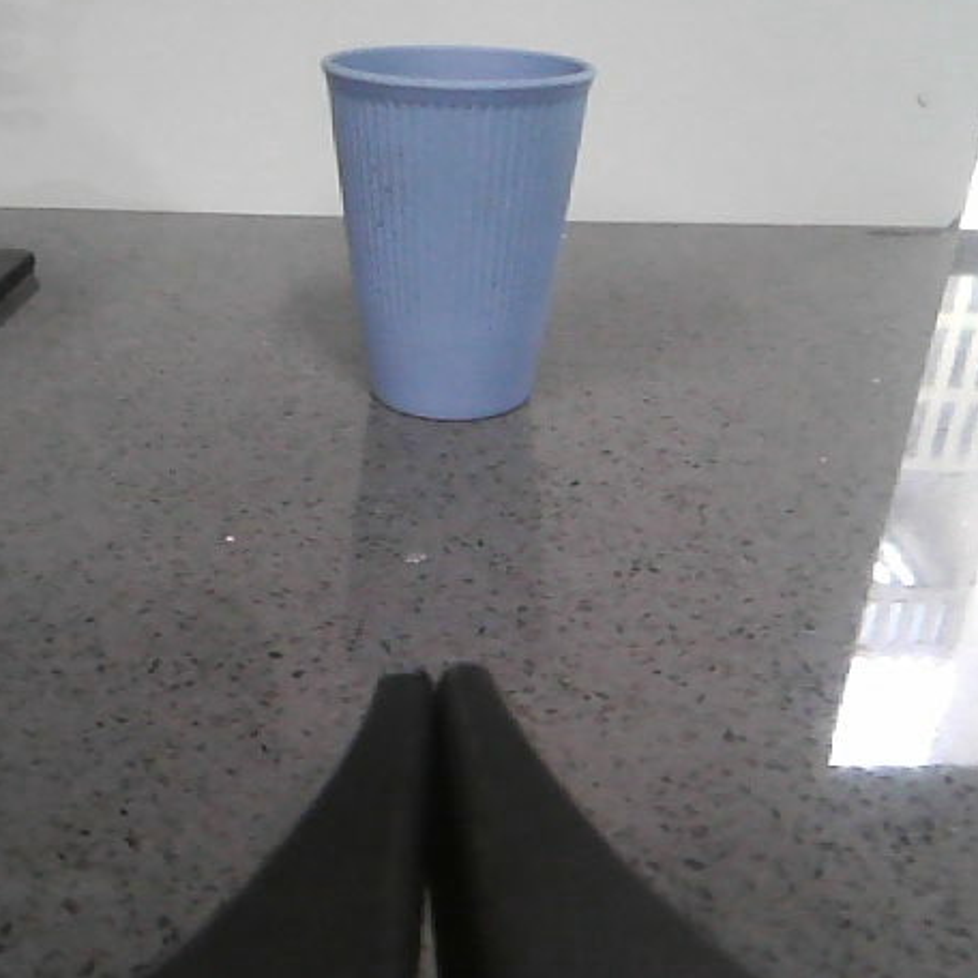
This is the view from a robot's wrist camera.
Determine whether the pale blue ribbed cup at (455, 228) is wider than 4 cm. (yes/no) Yes.
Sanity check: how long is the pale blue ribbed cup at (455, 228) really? Approximately 121 mm.
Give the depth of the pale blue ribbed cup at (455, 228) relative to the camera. Approximately 299 mm.
